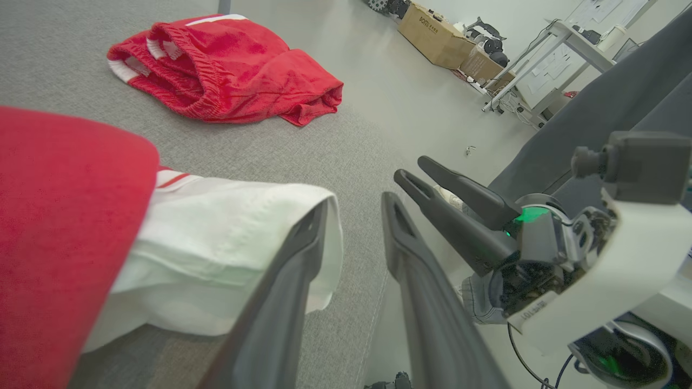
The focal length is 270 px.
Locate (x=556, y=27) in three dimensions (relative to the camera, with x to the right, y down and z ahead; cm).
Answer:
(148.6, -112.8, 178.8)

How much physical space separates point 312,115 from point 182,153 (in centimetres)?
14.4

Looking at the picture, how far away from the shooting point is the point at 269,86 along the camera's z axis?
23.9cm

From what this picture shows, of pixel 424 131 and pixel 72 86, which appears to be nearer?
pixel 72 86

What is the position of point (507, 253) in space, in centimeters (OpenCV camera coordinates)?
(8.6, 3.5, 13.8)

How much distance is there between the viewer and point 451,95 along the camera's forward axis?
6.421 ft

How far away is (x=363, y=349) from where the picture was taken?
0.188 metres

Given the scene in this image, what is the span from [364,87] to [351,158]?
1200 mm

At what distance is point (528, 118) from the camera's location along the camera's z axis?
8.075ft

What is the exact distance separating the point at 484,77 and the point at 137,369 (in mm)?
2823

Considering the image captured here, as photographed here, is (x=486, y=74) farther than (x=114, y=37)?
Yes

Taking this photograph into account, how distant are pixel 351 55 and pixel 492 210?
1620mm

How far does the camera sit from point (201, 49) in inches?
8.88

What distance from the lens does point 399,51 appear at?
6.939 feet

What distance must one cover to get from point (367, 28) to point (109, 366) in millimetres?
2453

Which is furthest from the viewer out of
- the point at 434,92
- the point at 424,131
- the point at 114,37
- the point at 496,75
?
the point at 496,75

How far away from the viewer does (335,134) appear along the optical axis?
0.309 metres

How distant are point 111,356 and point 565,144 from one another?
807mm

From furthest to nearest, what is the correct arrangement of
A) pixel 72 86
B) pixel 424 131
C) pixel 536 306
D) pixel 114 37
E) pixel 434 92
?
pixel 434 92 > pixel 424 131 > pixel 114 37 > pixel 72 86 > pixel 536 306

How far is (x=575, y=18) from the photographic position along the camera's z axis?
2.436 m

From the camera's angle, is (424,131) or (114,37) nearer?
(114,37)

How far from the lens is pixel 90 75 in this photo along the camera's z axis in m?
0.189

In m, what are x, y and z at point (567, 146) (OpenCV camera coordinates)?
(0.516, -0.093, 0.598)
